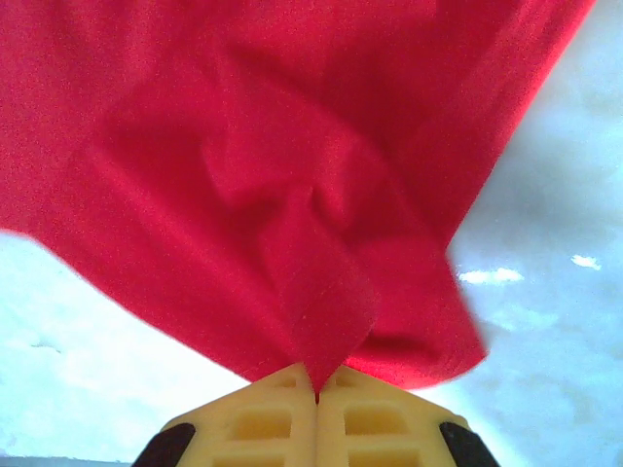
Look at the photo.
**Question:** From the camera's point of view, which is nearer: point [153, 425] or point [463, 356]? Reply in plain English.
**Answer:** Between point [153, 425] and point [463, 356], the one that comes first in depth is point [463, 356].

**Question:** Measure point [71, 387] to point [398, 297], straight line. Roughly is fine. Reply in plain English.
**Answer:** As the crow flies, point [71, 387] to point [398, 297] is 20 cm.

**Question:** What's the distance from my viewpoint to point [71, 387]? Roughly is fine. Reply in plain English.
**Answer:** Relative to the camera, point [71, 387] sits at a depth of 22 cm.

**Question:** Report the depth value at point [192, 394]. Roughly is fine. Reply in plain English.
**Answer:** In this image, the depth of point [192, 394] is roughly 20 cm.

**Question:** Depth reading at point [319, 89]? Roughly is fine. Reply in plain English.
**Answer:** Relative to the camera, point [319, 89] sits at a depth of 13 cm.

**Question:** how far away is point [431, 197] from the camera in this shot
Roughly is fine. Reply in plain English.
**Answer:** From the lens, point [431, 197] is about 13 cm away.

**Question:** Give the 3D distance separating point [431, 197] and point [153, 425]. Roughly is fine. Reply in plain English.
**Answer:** The distance from point [431, 197] to point [153, 425] is 19 cm.

